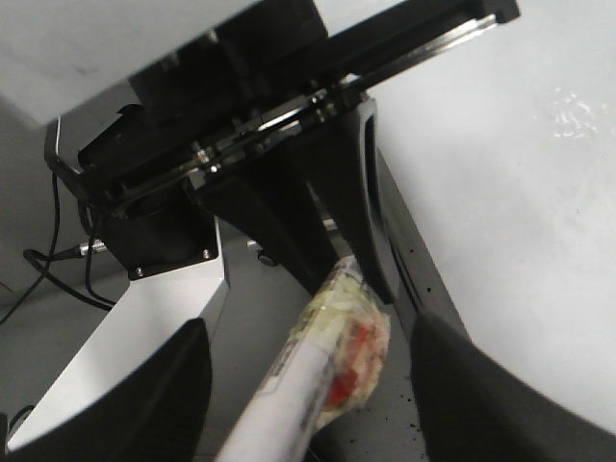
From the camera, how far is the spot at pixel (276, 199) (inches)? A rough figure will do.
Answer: It's roughly 6 inches from the lens.
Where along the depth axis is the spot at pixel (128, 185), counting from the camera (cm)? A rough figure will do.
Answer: Looks like 16 centimeters.
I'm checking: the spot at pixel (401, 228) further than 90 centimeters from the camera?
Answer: no
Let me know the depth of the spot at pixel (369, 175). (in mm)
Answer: The depth is 152 millimeters.
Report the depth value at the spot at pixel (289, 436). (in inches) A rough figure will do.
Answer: Around 4 inches.
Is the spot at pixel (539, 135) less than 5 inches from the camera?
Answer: no
